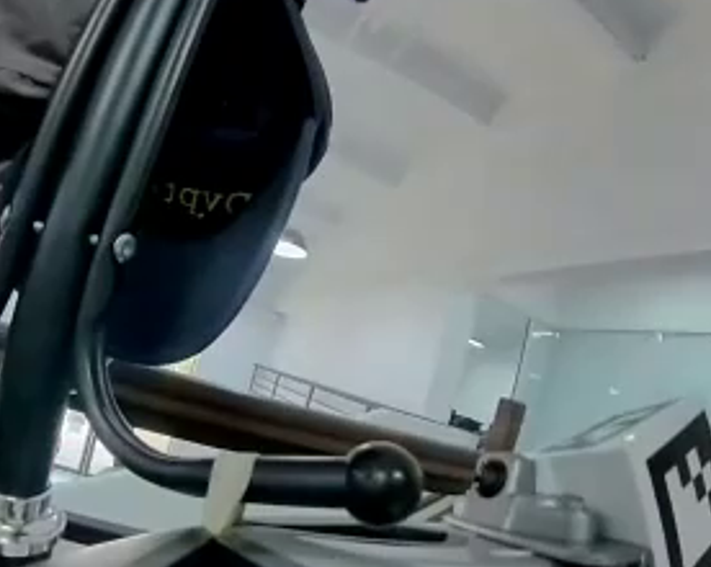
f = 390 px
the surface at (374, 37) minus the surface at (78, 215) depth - 292 cm.
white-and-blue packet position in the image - Not found.
